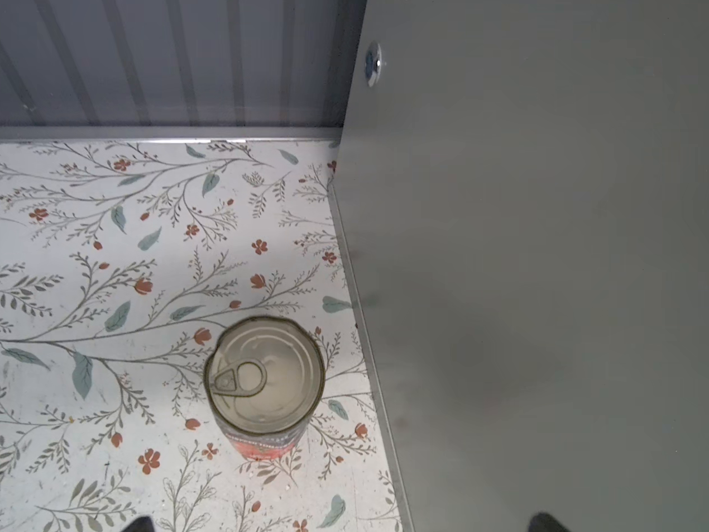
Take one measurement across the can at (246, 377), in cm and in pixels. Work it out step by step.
Physical span ≈ 7.2 cm
Opposite edges: (207, 358), (313, 411)
Span in pixels = √((313 - 207)² + (411 - 358)²) = 119 px
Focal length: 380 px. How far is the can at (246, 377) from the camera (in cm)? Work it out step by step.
Distance from the camera = focal length · physical span / span in pixels = 380 · 7.2 / 119 = 23.0 cm
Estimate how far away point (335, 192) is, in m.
0.41
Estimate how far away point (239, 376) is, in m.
0.23
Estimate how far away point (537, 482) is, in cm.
16.4
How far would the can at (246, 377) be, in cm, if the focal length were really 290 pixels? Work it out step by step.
Distance from the camera = focal length · physical span / span in pixels = 290 · 7.2 / 119 = 17.5 cm
